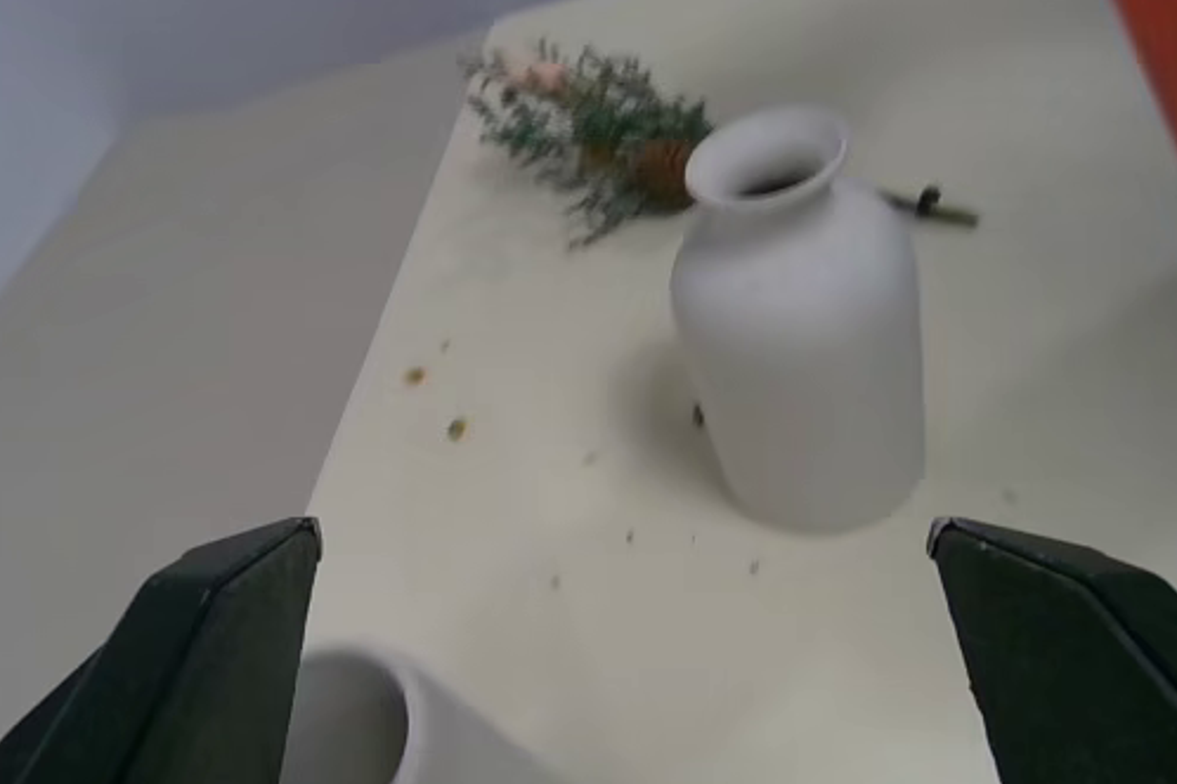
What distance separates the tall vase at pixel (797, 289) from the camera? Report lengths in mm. 269 mm or so.
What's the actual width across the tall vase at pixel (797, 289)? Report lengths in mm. 72 mm
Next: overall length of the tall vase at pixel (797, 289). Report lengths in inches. around 5 in
